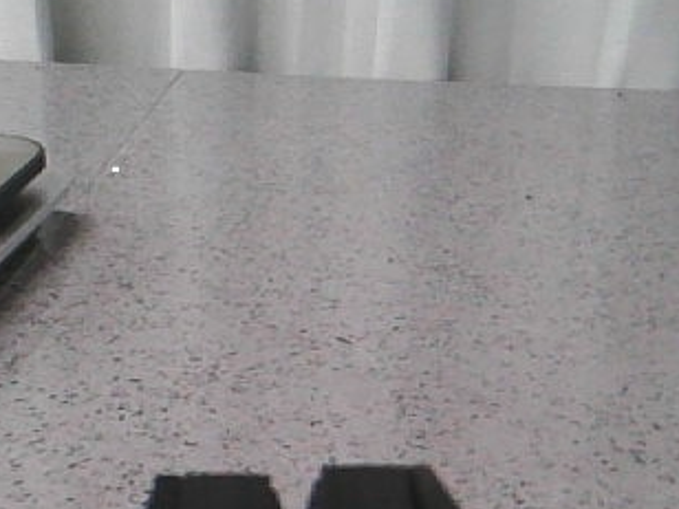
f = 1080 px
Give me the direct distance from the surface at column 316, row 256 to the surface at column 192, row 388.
11.2cm

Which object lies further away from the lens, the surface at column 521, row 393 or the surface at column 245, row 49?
The surface at column 245, row 49

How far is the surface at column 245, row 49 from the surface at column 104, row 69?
9.4cm

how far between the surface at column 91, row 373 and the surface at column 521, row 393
13.5cm

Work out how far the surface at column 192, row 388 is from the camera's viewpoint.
33.5cm

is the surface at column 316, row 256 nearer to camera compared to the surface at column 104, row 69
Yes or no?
Yes

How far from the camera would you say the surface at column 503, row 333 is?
38.1cm

